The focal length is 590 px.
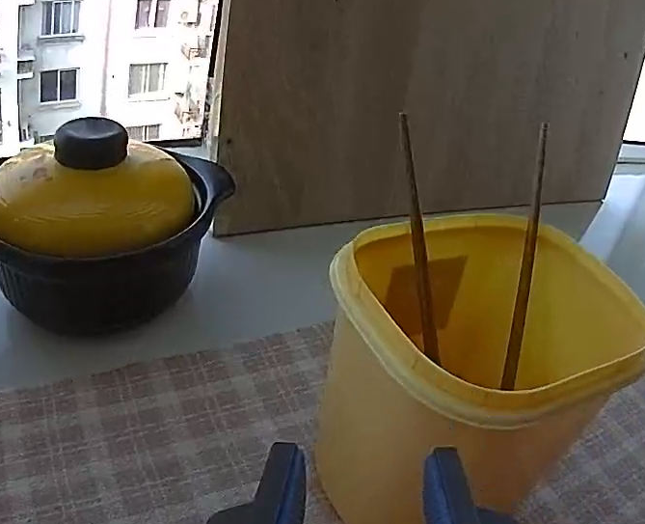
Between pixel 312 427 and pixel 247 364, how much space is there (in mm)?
64

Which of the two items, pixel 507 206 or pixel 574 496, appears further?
pixel 507 206

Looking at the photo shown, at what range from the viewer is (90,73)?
0.507m

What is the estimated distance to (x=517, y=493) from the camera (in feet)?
0.897

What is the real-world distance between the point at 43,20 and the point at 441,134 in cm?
38.9

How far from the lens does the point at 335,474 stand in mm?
288

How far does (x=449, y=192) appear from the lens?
2.001 feet

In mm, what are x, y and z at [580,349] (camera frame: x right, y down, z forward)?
(136, 45, 289)

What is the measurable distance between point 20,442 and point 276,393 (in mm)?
160

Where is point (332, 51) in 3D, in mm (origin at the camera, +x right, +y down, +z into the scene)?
(6, -173, 468)

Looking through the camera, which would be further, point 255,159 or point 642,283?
point 642,283

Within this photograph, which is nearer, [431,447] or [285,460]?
[285,460]

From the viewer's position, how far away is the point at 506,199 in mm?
657

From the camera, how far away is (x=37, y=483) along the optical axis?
0.275 meters

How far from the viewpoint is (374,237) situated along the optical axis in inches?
10.51

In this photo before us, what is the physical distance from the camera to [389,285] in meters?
0.287

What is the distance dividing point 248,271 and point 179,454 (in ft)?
0.611
